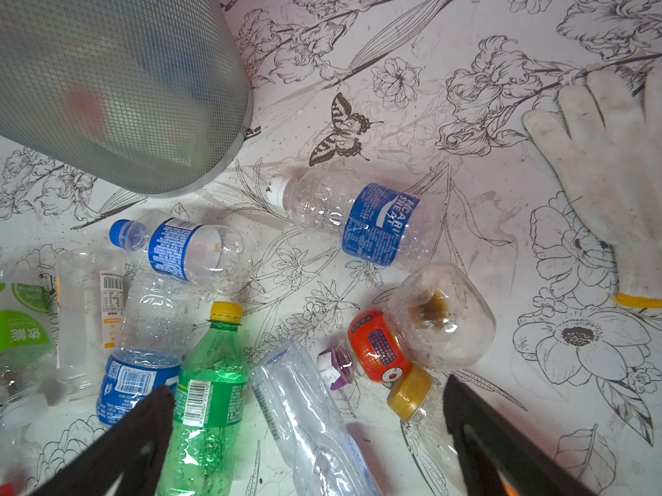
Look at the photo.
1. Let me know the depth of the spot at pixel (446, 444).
24.8 centimeters.
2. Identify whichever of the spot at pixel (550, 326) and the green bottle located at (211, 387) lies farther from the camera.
The spot at pixel (550, 326) is the more distant one.
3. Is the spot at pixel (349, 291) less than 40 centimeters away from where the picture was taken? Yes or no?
yes
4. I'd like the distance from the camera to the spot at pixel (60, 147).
20.2 centimeters or so.
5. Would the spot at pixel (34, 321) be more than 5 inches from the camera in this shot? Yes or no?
yes
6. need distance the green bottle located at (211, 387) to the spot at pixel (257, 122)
It's about 27.7 centimeters.
